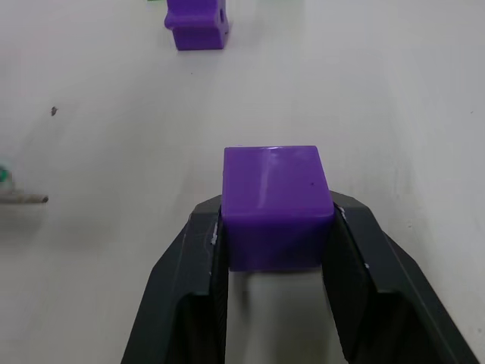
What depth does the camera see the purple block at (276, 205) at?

7.8 cm

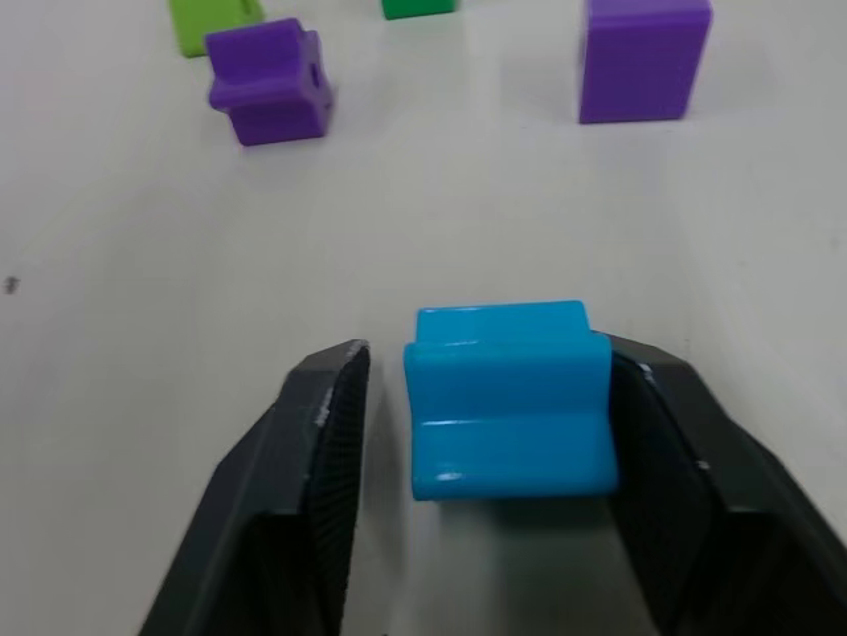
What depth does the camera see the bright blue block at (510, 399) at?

8.2 cm

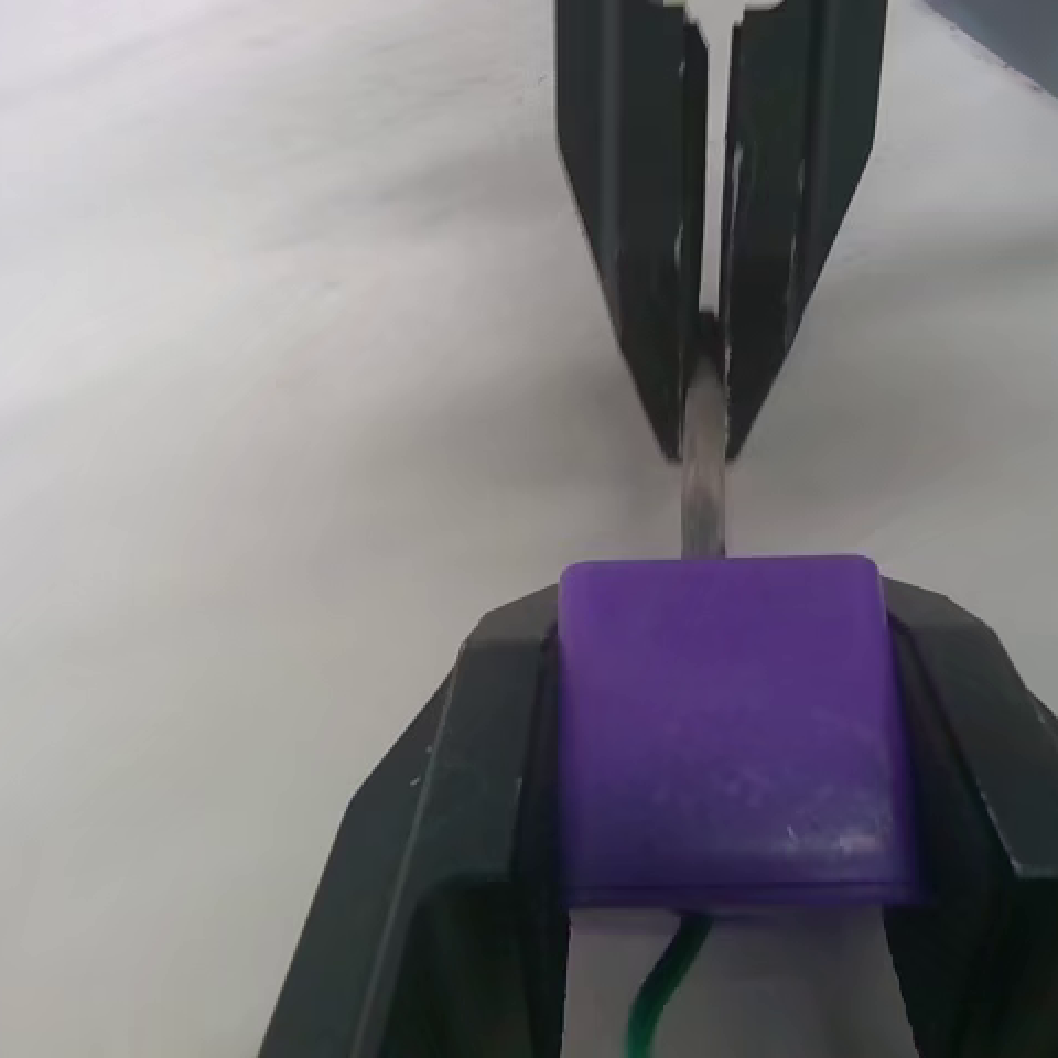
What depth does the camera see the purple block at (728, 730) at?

7.1 cm

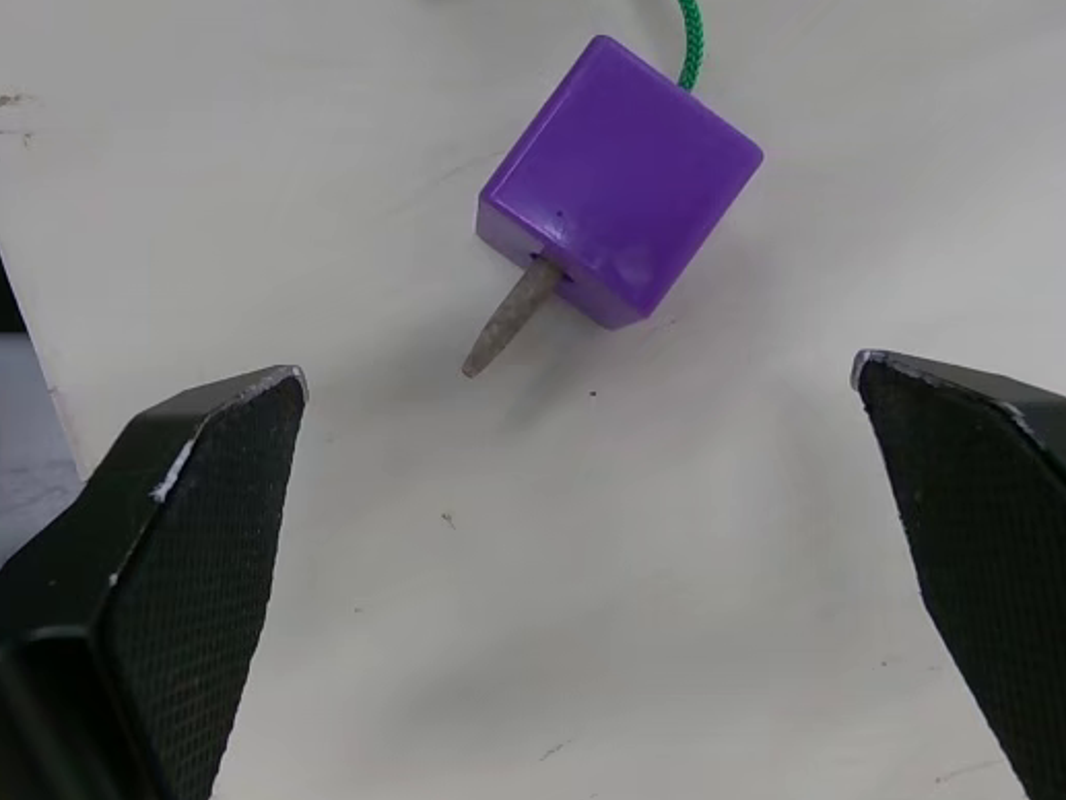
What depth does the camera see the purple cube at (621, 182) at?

11.1 cm

